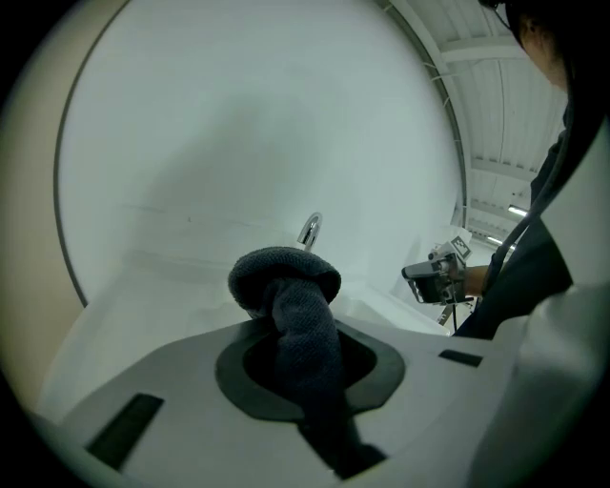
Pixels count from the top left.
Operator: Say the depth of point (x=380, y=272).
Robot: That's 88.4 cm.
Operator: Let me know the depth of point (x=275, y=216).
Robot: 42.5 cm or so.
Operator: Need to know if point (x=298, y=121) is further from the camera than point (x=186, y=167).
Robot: yes
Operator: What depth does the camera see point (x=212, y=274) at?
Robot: Maybe 36.2 cm.
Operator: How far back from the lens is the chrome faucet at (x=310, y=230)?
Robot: That's 44.8 cm.
